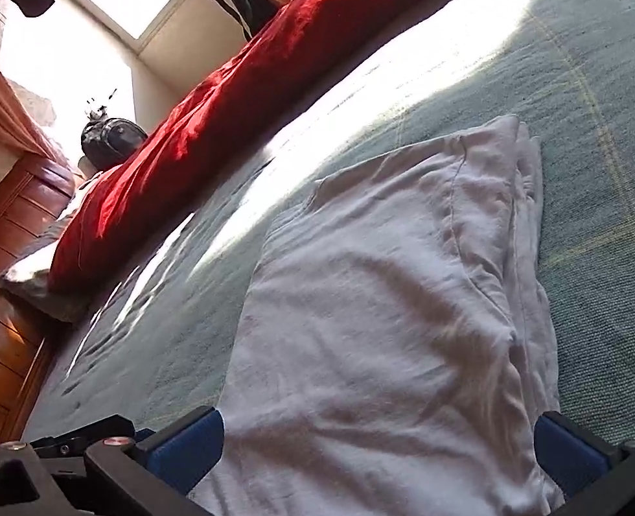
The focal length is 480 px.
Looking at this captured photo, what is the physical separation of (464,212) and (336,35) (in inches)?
24.98

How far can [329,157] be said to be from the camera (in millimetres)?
510

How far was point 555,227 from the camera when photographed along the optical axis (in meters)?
0.227

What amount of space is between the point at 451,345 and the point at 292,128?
60.1 cm

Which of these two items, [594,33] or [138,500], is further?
[594,33]

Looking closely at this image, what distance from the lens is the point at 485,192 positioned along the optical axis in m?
0.243

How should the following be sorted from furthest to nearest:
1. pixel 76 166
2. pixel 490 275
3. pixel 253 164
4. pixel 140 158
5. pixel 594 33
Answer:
pixel 76 166 → pixel 140 158 → pixel 253 164 → pixel 594 33 → pixel 490 275

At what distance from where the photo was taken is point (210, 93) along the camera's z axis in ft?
4.003

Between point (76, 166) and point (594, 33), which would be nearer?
point (594, 33)

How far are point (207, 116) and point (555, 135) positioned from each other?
0.799 metres

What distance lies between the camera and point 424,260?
9.71 inches

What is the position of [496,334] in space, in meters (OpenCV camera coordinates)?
(0.070, 0.030, 0.180)

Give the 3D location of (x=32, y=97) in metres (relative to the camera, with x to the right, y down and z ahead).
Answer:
(-1.430, -0.812, 2.005)

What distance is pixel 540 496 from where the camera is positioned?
14.0 centimetres

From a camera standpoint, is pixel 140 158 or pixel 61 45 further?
pixel 61 45

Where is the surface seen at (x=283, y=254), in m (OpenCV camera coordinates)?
(-0.027, -0.003, 0.384)

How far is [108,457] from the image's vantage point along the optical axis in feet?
0.265

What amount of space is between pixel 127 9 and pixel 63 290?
198.3cm

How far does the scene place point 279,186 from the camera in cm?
58.6

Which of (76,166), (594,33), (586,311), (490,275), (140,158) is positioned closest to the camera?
(586,311)

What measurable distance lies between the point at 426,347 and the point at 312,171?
13.30 inches

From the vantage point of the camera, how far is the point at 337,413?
232 millimetres

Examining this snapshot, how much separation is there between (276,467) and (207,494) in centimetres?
7.0
